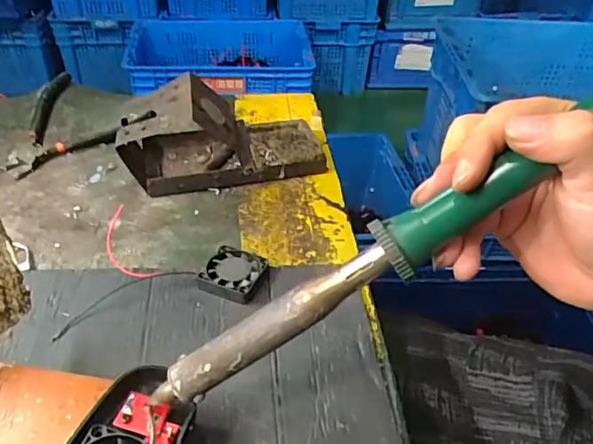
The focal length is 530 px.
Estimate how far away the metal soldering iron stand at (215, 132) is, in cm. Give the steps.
Endpoints: (115, 149), (307, 123)
Actual span ≈ 17.2 cm
Span in the image = √((307 - 115)² + (149 - 123)²) = 194 px
Distance from the camera = focal length × actual span / span in the image = 530 × 17.2 / 194 = 47.0 cm
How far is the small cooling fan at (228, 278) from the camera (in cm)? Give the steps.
Endpoints: (206, 264), (259, 283)
Actual span ≈ 4.1 cm
Span in the image = √((259 - 206)² + (283 - 264)²) = 56 px
Distance from the camera = focal length × actual span / span in the image = 530 × 4.1 / 56 = 38.8 cm
